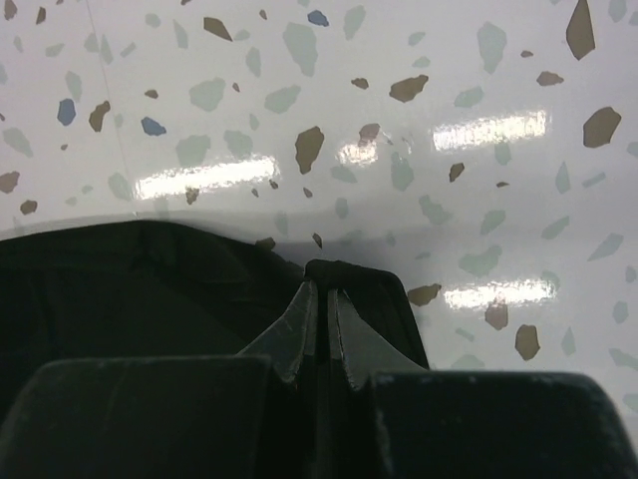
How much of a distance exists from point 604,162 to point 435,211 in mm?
81

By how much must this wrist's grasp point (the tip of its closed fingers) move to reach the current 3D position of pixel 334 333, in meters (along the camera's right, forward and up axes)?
(0.003, -0.055, -0.003)

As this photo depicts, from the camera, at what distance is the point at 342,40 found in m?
0.193

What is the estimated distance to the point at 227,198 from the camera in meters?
0.222

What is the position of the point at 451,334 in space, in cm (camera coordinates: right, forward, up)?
(6.8, 21.5, -4.9)

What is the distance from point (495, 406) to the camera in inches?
1.24

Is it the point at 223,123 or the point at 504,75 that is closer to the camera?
the point at 504,75

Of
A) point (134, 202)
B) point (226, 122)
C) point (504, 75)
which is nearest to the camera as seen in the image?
point (504, 75)

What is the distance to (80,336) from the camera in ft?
0.828

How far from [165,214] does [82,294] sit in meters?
0.079

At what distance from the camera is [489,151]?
0.192 m

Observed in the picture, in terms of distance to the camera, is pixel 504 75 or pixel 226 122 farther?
pixel 226 122

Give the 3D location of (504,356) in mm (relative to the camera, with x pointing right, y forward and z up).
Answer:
(97, 213, -61)

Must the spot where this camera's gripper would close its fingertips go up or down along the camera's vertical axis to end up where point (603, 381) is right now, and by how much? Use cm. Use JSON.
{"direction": "down", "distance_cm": 5.4}

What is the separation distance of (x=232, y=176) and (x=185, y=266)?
6.1 cm

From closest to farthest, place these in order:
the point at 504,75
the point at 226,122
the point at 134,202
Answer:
1. the point at 504,75
2. the point at 226,122
3. the point at 134,202

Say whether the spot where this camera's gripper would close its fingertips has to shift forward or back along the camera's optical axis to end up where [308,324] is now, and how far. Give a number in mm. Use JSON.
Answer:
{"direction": "back", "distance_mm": 49}

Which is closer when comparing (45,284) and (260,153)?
(260,153)

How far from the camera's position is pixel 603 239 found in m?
0.191

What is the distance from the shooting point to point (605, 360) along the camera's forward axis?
0.203 m

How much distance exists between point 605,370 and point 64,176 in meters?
0.329

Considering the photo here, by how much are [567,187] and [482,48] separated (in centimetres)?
7.8

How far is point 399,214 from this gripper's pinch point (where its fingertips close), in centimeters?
7.8

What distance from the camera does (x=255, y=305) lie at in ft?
0.748

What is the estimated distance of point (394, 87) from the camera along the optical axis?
19.4 centimetres

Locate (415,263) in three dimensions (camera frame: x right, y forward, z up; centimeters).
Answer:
(4.7, 21.1, -1.0)

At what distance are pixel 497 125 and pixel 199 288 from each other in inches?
7.26
